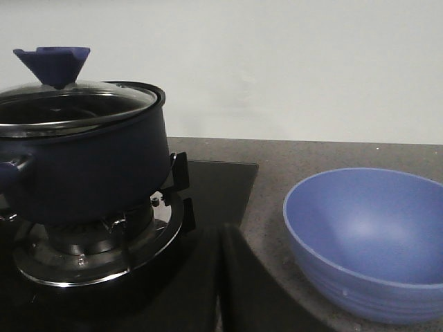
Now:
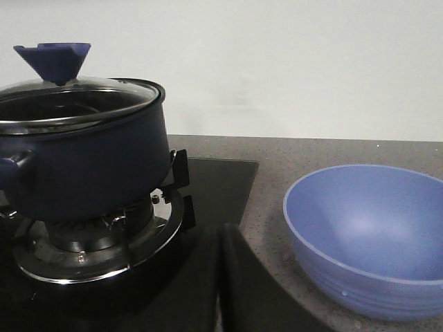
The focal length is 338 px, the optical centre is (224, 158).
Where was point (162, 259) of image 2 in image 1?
[162, 262]
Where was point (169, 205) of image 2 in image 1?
[169, 207]
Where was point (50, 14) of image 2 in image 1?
[51, 17]
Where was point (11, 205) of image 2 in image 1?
[11, 208]
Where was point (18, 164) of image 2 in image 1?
[18, 167]
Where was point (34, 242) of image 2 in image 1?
[34, 245]
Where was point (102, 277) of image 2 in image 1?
[101, 279]
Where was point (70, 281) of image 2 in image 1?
[70, 284]
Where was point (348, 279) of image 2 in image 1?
[348, 283]
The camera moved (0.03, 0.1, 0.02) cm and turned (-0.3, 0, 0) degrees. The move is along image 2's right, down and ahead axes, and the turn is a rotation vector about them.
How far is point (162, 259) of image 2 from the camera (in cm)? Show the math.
In image 1: (162, 262)
Lens distortion: small
Without the rotation = (162, 262) rotated by (0.3, 0, 0) degrees = (162, 260)
Parallax in y = 260 − 259 = 1 px, too small to triangulate
Depth by eye ≈ 33.0 cm
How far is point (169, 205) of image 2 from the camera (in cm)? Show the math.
In image 1: (169, 207)
Lens distortion: small
Without the rotation = (169, 207) rotated by (0.3, 0, 0) degrees = (169, 205)
Parallax in x = 169 − 169 = 0 px, too small to triangulate
Depth by eye ≈ 39.8 cm
